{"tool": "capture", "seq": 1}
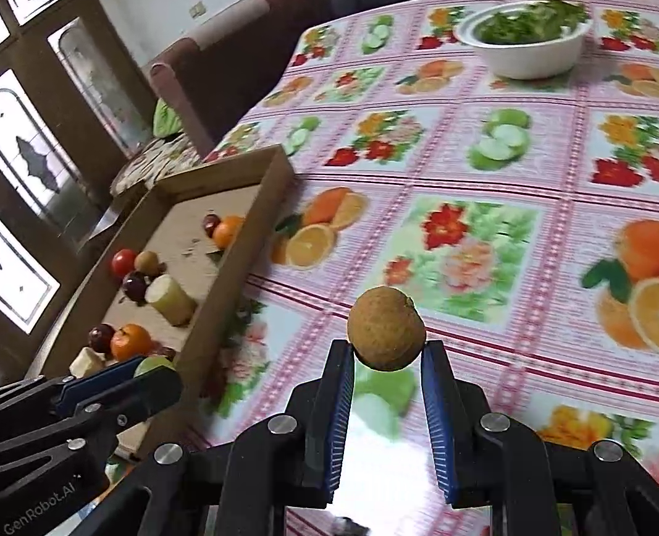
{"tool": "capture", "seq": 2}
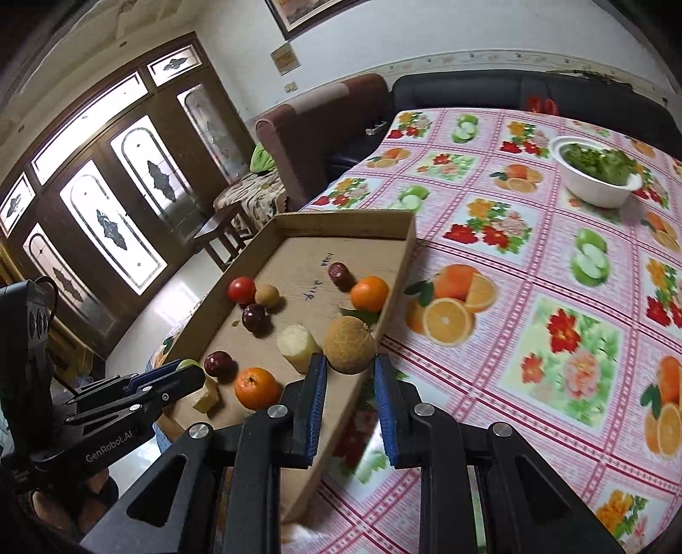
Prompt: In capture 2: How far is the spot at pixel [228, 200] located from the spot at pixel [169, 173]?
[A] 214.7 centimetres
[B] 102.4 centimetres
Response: [B]

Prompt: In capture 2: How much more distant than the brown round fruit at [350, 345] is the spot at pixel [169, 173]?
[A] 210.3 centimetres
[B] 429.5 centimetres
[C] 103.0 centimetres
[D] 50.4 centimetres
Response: [A]

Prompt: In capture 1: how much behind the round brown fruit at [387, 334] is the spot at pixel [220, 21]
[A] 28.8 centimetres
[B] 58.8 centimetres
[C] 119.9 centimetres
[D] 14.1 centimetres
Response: [C]

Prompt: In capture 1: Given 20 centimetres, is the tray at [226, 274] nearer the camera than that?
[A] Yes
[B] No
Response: [B]

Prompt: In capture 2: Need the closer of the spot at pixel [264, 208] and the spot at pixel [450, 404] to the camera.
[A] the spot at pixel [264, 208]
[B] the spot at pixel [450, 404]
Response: [B]

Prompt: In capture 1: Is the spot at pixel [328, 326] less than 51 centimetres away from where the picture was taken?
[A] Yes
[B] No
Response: [A]

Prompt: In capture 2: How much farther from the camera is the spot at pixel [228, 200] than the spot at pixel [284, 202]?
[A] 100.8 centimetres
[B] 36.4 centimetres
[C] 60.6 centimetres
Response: [C]

